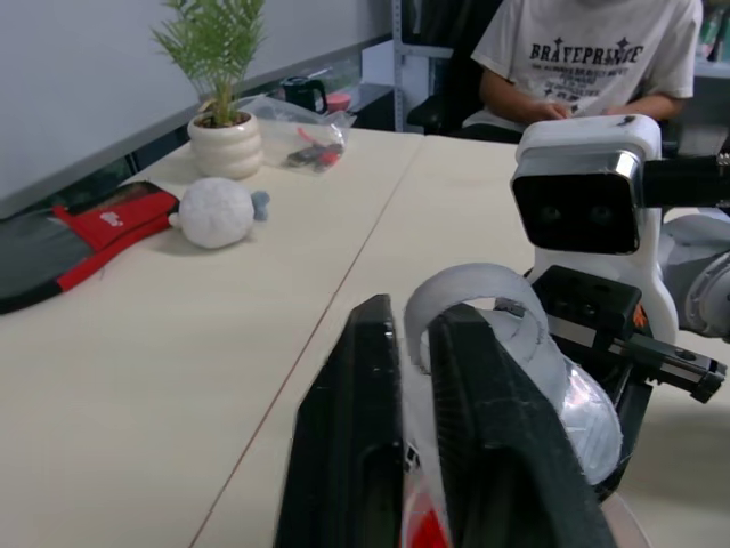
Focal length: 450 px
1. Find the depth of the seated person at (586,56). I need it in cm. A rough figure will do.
Depth: 110 centimetres.
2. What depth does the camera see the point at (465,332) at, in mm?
Somewhere near 81 millimetres.
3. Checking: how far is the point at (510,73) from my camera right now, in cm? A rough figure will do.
121 centimetres from the camera.
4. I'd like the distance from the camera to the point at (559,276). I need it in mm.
I'd say 179 millimetres.
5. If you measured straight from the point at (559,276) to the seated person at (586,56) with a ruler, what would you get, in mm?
Just about 1170 millimetres.
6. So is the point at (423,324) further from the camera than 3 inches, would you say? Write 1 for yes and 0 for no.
1
